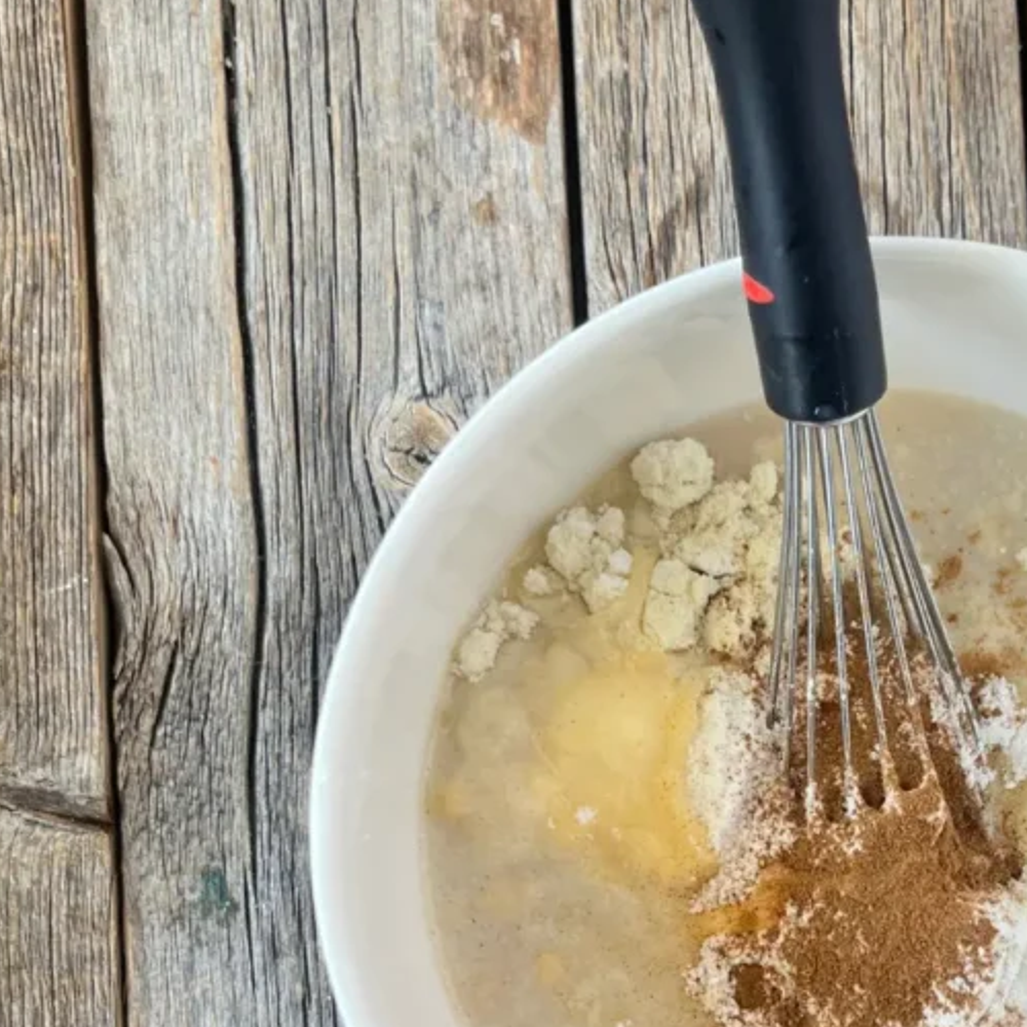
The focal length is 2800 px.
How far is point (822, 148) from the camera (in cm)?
50.9
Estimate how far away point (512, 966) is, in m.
0.625
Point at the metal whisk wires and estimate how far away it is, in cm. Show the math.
Position in the image: (855, 627)
Edges: (832, 426), (876, 804)
Span in pixels = sqrt((876 - 832)**2 + (804 - 426)**2) = 381 px
True span ~ 8.5 cm
Depth = focal length * true span / span in pixels = 2800 * 8.5 / 381 = 62.5 cm
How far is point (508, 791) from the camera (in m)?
0.623
